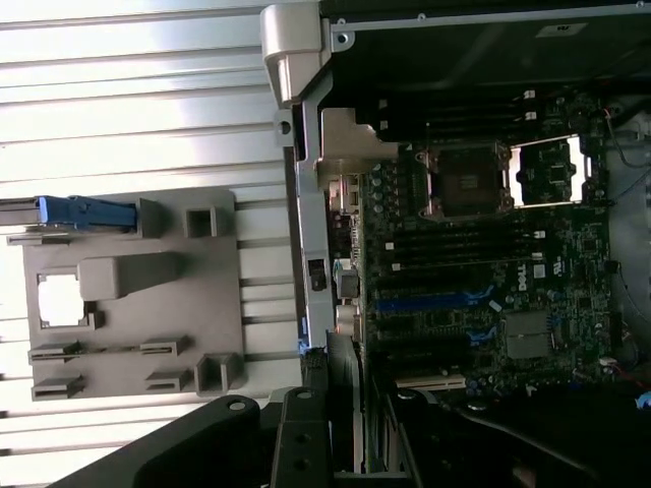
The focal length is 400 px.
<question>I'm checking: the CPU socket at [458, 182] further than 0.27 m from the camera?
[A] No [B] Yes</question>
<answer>[B] Yes</answer>
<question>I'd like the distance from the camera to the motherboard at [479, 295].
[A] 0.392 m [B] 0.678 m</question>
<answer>[A] 0.392 m</answer>
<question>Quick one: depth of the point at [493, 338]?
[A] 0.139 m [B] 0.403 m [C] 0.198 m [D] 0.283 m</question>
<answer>[B] 0.403 m</answer>
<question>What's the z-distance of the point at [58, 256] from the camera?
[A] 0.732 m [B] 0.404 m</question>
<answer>[B] 0.404 m</answer>
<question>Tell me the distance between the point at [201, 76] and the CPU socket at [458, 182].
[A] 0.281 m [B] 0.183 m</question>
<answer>[A] 0.281 m</answer>
